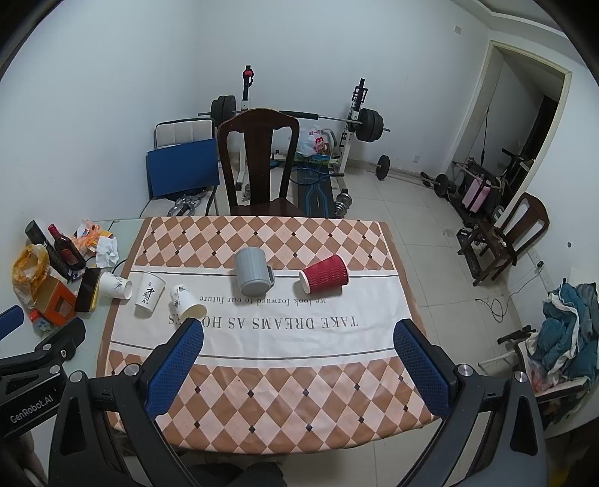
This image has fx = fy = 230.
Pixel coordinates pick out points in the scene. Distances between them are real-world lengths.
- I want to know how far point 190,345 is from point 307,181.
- That's roughly 6.5 ft.
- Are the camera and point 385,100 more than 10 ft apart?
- No
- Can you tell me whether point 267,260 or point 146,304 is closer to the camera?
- Point 146,304, by the look of it.
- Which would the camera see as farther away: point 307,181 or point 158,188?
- Point 307,181 is deeper.
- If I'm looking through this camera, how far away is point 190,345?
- Approximately 0.3 ft.
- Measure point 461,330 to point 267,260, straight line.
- 5.3 ft or so.
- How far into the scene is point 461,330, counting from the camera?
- It's 4.5 ft away.
